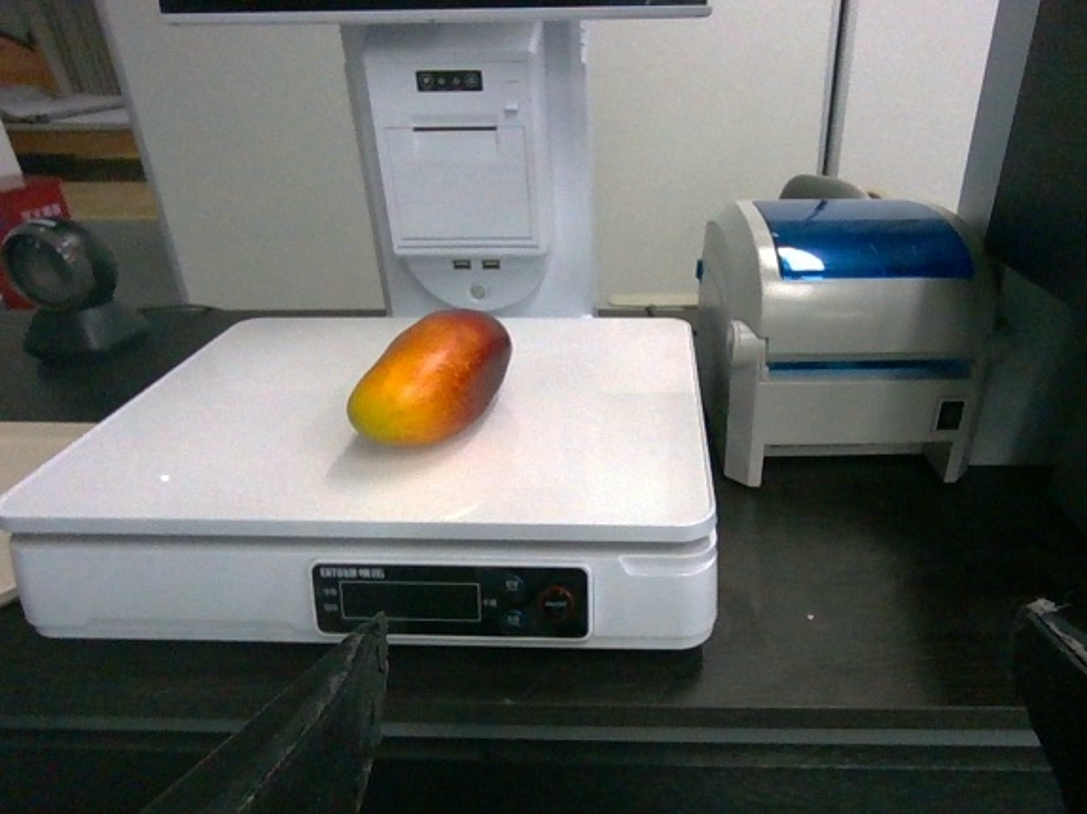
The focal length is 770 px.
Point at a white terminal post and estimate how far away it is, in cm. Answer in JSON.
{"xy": [457, 161], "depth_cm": 57.0}
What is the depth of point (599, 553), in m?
0.359
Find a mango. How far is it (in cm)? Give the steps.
Pixel: (430, 375)
Edge pixels: (389, 344), (478, 419)
Size in pixels = sqrt((478 - 389)^2 + (419 - 344)^2) = 116 px
Actual size ≈ 6.0 cm
Depth = focal length * actual size / size in pixels = 770 * 6.0 / 116 = 39.8 cm
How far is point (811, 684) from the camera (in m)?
0.384
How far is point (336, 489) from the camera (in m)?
0.377
